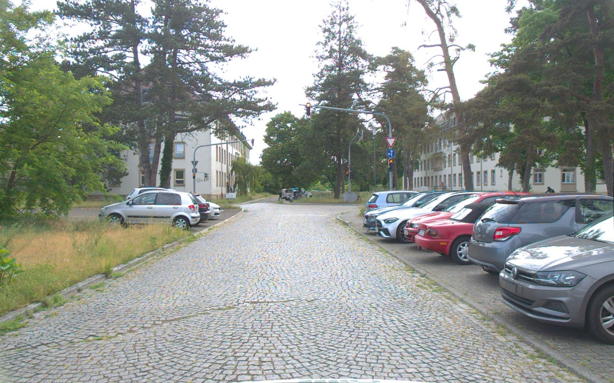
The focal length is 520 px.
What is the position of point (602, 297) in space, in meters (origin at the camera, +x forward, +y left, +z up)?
(5.37, -3.02, -1.09)

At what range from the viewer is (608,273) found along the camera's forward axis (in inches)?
210

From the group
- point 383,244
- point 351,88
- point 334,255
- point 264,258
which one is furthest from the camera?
point 351,88

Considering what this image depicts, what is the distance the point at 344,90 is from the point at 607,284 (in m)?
61.6

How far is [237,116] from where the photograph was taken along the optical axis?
37.2 m

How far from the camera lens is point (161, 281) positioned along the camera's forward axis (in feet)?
29.8

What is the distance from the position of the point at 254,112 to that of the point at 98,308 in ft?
115

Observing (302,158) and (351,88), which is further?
(302,158)

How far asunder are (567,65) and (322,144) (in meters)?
43.5

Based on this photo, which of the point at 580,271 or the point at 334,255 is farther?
the point at 334,255

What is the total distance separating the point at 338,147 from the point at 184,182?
70.4 ft

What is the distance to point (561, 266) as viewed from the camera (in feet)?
18.2

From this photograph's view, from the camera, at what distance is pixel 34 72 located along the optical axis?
17.6 meters

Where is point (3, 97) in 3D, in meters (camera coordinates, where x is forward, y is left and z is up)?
(17.67, 10.54, 2.97)

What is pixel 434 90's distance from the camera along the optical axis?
3979cm

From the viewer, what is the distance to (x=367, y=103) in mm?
59729

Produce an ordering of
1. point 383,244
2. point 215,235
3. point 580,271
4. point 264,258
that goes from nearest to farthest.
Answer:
point 580,271, point 264,258, point 383,244, point 215,235

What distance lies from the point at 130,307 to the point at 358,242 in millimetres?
9482

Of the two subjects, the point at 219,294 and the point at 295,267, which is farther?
the point at 295,267

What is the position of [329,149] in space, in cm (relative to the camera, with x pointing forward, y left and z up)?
(6229, -211, 453)

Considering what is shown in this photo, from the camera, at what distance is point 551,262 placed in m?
5.66

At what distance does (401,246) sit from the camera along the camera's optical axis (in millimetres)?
14612

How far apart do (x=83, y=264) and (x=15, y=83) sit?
13.1 m
